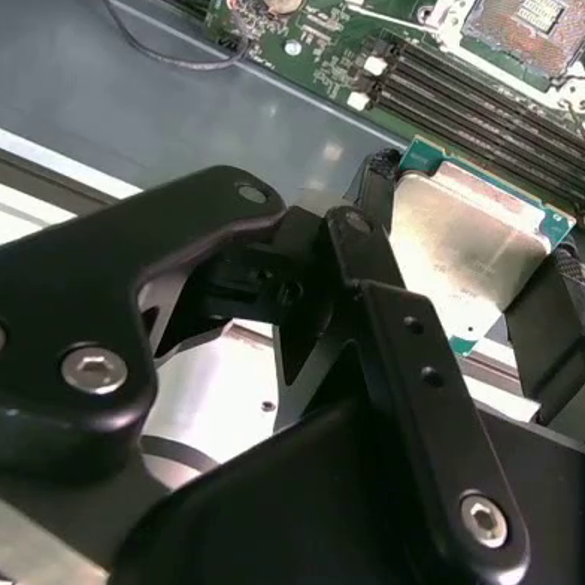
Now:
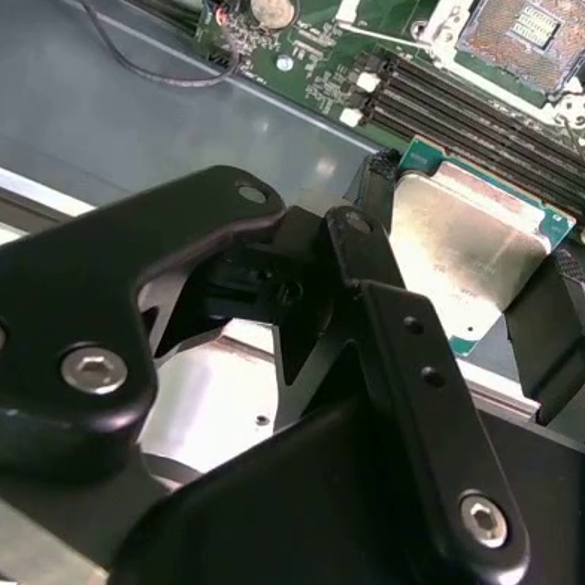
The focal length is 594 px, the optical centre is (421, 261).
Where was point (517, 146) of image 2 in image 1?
[521, 131]
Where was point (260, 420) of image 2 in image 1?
[265, 405]
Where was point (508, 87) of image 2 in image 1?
[512, 71]
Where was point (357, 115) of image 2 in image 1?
[364, 99]
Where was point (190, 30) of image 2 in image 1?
[199, 15]
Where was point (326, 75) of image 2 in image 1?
[333, 60]
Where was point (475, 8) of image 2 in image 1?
out of view
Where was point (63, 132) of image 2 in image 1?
[80, 108]
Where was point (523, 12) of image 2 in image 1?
out of view
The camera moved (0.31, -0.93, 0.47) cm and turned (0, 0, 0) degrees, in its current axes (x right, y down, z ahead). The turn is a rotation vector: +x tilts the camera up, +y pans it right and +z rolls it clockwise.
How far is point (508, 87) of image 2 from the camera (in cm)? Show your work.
Same point in image 1: (512, 71)
Lens distortion: small
With the camera's turn undone = (512, 71) rotated by (0, 0, 0) degrees = (512, 71)
Parallax in y = 71 - 87 = -16 px
Pixels from centre = 71 - 261 = -190 px
Depth = (focal length * move down - pixels from centre * move ahead) / parallax = (594 * (-0.93) - (-190) * 0.47) / (-16) = (-552.42 - (-89.3)) / (-16) = -463.12 / (-16) = 28.9 cm
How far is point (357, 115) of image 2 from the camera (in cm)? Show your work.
Same point in image 1: (364, 99)
Lens distortion: small
With the camera's turn undone = (364, 99) rotated by (0, 0, 0) degrees = (364, 99)
Parallax in y = 99 - 115 = -16 px
Pixels from centre = 99 - 261 = -162 px
Depth = (focal length * move down - pixels from centre * move ahead) / parallax = (594 * (-0.93) - (-162) * 0.47) / (-16) = (-552.42 - (-76.14)) / (-16) = -476.28 / (-16) = 29.8 cm
